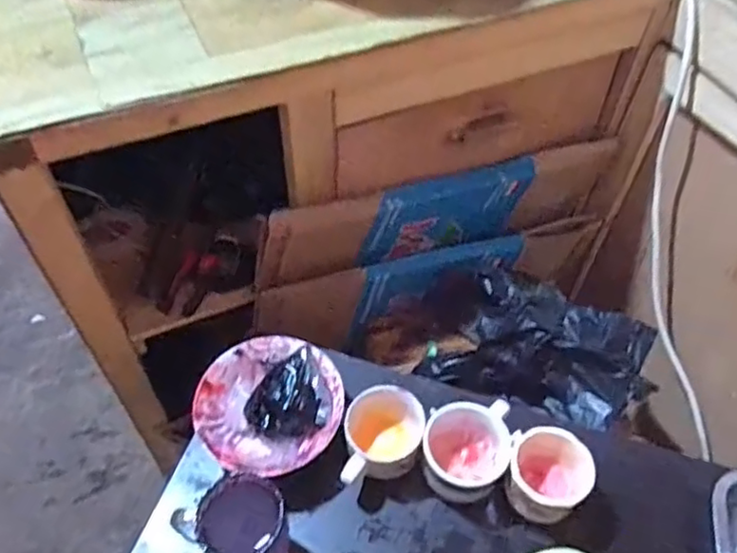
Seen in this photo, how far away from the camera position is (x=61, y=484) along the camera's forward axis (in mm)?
1356

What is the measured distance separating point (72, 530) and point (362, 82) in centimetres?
112.7

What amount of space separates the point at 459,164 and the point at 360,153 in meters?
0.140

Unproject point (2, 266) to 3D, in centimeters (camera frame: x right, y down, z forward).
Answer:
(-96.8, -2.6, 168.8)

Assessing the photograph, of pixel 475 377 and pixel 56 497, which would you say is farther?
pixel 56 497

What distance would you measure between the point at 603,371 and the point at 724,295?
0.231m

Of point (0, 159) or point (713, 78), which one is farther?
point (713, 78)

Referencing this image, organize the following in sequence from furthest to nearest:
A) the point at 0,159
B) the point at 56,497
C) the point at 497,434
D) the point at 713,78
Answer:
the point at 56,497 > the point at 713,78 > the point at 497,434 > the point at 0,159

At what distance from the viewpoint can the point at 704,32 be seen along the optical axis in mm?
737

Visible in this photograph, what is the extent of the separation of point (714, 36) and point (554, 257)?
14.80 inches

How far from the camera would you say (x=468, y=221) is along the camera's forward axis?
0.888 meters

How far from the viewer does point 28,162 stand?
1.909ft

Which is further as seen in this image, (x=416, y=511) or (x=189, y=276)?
(x=189, y=276)

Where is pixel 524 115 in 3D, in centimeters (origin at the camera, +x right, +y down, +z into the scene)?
(19.7, -20.3, 80.3)

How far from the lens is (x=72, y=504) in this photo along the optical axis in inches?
52.57

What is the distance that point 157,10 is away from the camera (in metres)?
0.675

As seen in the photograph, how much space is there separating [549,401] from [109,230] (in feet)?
2.139

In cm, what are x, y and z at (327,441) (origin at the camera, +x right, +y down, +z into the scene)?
(-4.2, 16.9, 65.4)

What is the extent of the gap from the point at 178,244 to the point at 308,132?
260 mm

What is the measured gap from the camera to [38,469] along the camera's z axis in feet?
4.484

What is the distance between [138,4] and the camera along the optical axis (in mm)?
689

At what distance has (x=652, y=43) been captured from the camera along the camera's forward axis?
2.653 ft

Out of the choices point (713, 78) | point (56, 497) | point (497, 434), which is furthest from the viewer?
point (56, 497)
